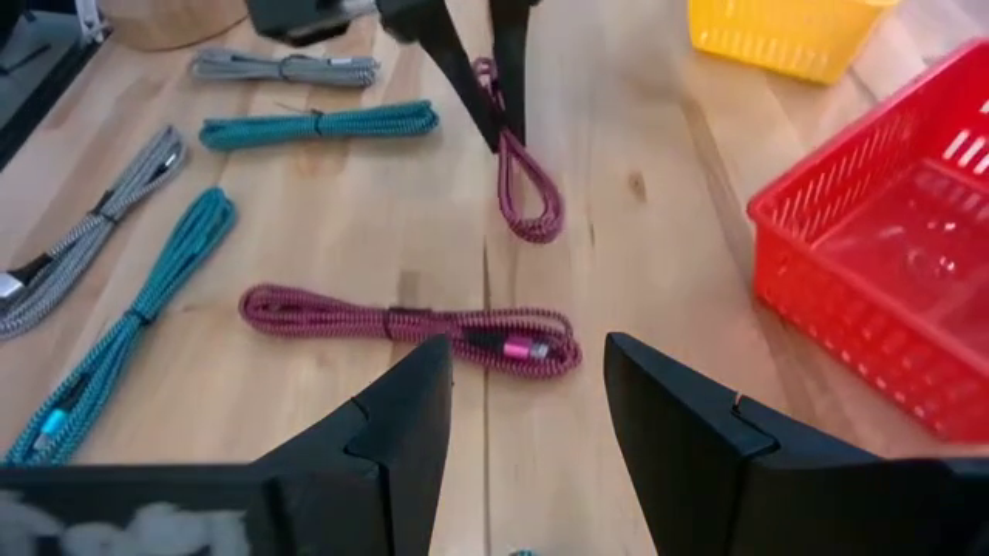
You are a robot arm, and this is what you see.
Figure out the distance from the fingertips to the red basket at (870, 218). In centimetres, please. 21.4 cm
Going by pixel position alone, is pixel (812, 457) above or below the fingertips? below
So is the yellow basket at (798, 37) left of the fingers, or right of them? right
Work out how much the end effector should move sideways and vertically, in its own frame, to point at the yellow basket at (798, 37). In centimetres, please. 16.4 cm right, 8.3 cm up
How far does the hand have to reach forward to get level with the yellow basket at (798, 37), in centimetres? 21.8 cm
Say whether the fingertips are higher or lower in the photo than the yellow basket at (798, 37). lower
